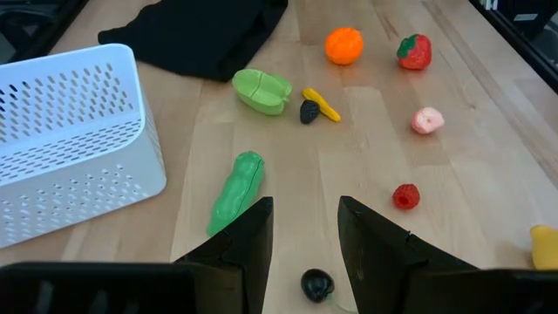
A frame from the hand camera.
nearer the camera, the point at column 240, row 65 or the point at column 110, row 48:
the point at column 110, row 48
measured depth of the point at column 373, row 227:
7.8 cm
the point at column 418, row 143 depth:
31.7 cm
the point at column 270, row 98 or the point at column 307, row 86 farther away:
the point at column 307, row 86
distance from camera to the point at column 173, row 46:
40.4 cm
line length the point at column 418, row 143 to the point at column 173, row 46:
35.3 cm
